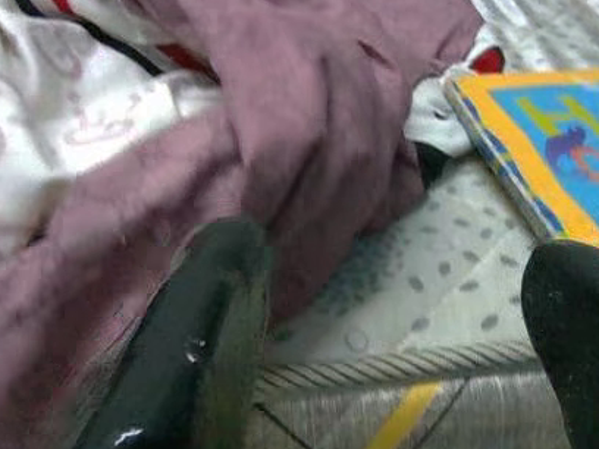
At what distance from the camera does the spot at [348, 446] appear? 220mm.
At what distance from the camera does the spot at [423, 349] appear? 226mm.
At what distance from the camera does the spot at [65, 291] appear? 174mm.
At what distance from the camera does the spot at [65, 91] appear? 275mm.
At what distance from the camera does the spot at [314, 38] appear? 216mm.
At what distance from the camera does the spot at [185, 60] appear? 310mm.
